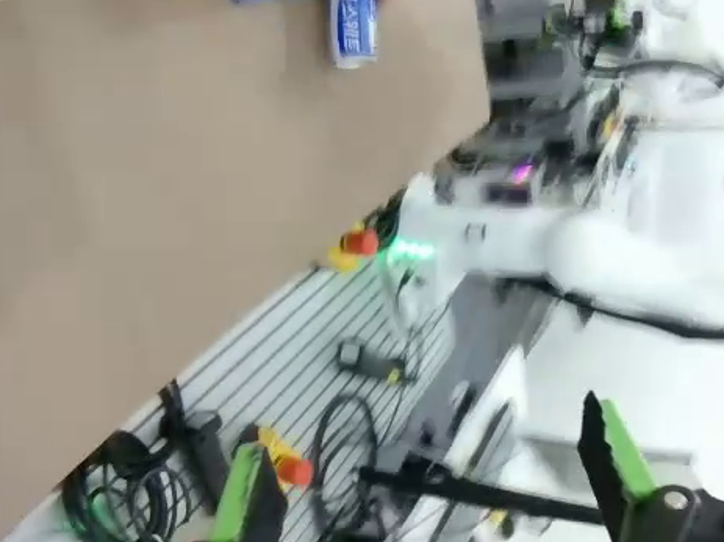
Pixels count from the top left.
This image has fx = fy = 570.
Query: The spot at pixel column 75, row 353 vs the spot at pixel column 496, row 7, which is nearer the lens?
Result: the spot at pixel column 75, row 353
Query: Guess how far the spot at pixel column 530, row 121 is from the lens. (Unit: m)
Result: 2.730 meters
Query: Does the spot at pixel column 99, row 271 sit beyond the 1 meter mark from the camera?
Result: no
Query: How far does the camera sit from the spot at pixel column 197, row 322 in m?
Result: 0.498 meters
